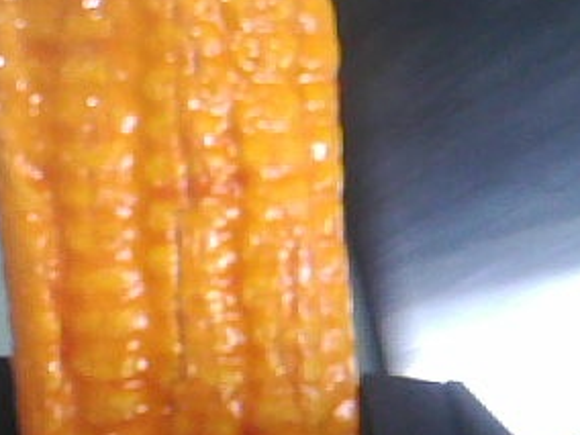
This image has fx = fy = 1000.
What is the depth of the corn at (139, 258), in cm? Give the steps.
Actual span ≈ 3.3 cm
Edge pixels: (4, 269), (346, 243)
Span in the image = sqrt((346 - 4)^2 + (269 - 243)^2) = 343 px
Distance from the camera = focal length * actual span / span in the image = 1000 * 3.3 / 343 = 9.6 cm
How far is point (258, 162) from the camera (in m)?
0.094
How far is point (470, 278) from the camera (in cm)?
17.9
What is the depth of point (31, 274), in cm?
9.2
